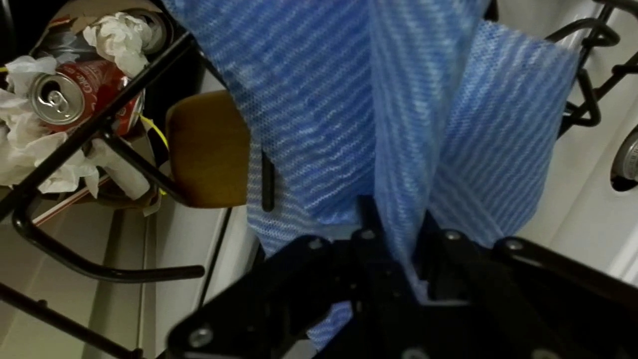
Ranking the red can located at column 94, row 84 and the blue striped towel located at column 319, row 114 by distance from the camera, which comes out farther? red can
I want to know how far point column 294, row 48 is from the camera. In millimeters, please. 157
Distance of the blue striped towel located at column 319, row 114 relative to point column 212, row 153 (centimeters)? 6.9
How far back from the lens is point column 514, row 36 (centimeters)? 17.0
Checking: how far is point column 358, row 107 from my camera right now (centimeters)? 16.2
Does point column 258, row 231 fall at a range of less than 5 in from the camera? nope
